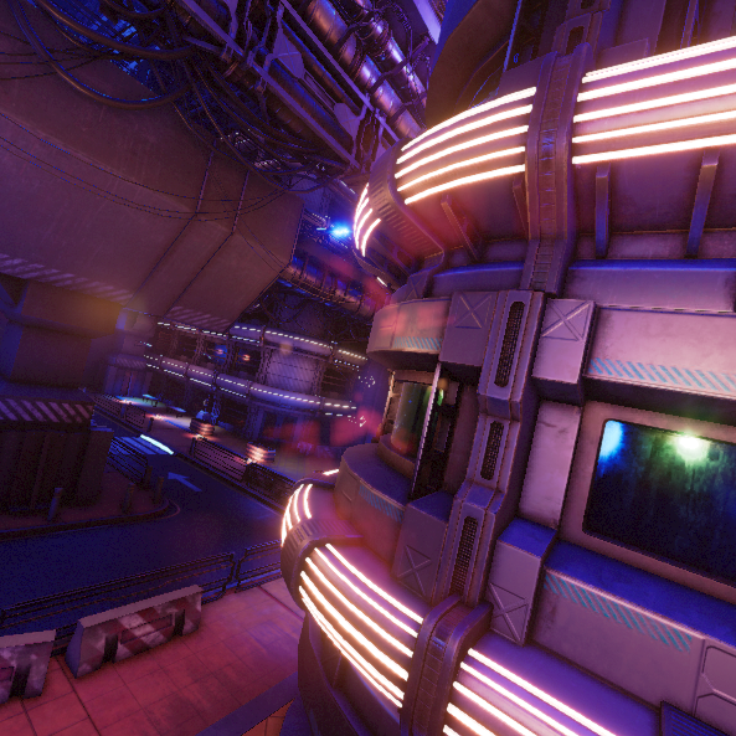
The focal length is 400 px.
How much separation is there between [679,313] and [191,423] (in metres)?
33.1

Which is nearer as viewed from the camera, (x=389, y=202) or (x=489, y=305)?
(x=489, y=305)

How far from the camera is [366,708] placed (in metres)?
4.28

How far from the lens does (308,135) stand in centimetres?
1335

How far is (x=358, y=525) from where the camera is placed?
4875mm

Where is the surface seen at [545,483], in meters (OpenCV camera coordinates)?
(1.76, 1.14, 3.90)

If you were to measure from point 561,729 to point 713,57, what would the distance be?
14.9 ft

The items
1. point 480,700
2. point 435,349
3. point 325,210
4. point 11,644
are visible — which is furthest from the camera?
point 325,210

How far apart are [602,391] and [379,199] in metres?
3.25

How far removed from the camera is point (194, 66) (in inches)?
399

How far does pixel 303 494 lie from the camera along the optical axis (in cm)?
611

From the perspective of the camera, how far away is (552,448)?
3915mm

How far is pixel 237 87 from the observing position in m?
11.7

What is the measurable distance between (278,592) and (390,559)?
924 centimetres

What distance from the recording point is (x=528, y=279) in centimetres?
363

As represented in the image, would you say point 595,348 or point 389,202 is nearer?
point 595,348

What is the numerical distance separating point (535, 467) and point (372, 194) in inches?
143

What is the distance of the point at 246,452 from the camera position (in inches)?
1074

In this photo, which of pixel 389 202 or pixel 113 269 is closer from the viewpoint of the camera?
pixel 389 202

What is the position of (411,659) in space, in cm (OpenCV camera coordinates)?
(34, 230, 312)

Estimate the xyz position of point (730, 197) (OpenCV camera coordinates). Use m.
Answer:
(2.76, -1.30, 2.98)

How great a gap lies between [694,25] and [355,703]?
25.4 ft

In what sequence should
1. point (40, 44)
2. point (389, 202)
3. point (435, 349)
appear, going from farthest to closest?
1. point (40, 44)
2. point (389, 202)
3. point (435, 349)
